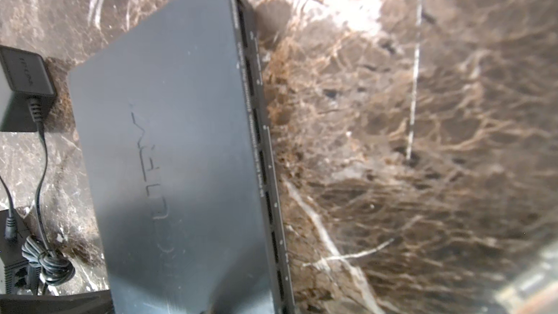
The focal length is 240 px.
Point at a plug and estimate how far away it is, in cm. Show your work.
Pixel: (18, 81)
Edges: (9, 131), (31, 52)
Apparent size = √((31 - 9)² + (131 - 52)²) = 82 px
Physical size ≈ 5.8 cm
Depth = focal length · physical size / apparent size = 240 · 5.8 / 82 = 17.0 cm
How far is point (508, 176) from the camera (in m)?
0.066
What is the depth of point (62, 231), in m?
0.207
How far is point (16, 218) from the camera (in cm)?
24.8
